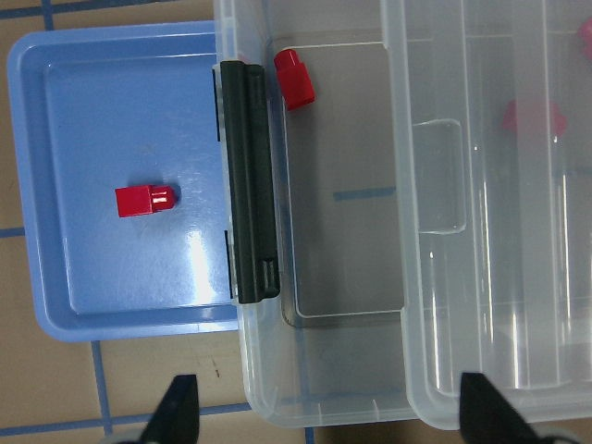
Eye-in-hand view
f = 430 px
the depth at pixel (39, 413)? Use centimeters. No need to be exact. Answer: 51 cm
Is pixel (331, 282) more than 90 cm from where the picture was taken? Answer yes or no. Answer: no
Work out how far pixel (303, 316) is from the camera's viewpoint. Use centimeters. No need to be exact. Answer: 50 cm
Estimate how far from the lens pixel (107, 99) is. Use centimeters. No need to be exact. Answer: 48 cm
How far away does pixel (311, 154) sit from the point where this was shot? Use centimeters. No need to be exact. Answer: 49 cm
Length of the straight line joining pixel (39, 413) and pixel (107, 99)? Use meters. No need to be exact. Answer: 0.38 m
